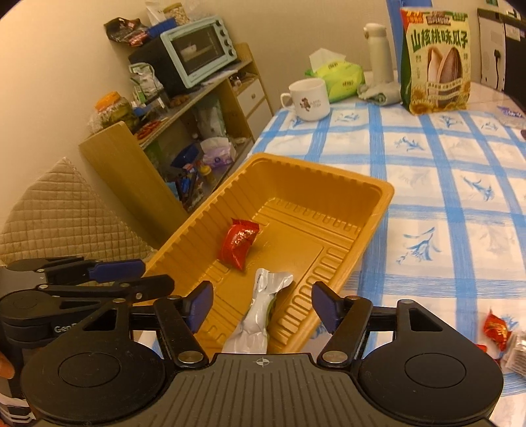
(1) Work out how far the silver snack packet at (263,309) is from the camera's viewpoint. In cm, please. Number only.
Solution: 24.0
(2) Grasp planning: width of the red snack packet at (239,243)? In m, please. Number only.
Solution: 0.035
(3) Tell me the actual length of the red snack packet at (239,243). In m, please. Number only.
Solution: 0.061
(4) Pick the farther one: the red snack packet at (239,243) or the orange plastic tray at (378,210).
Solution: red snack packet
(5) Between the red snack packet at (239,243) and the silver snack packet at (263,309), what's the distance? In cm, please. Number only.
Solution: 9.5
